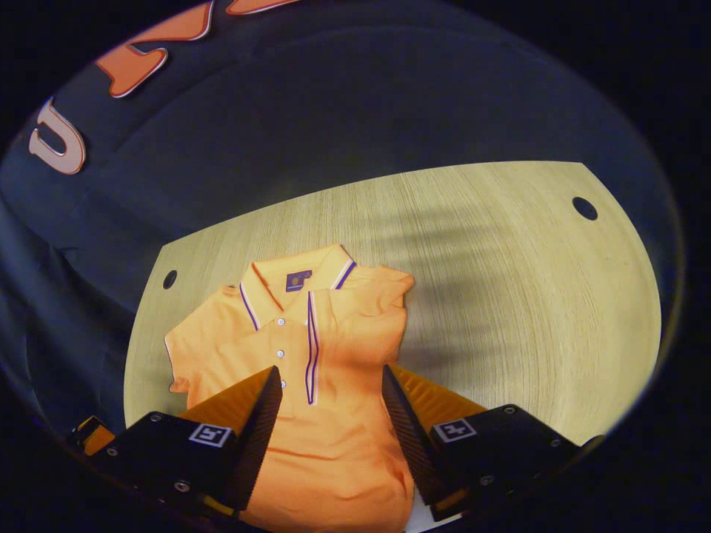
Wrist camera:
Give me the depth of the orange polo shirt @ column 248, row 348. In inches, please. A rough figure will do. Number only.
10

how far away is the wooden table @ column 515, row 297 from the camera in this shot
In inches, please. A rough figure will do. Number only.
9

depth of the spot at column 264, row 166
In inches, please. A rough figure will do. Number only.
13

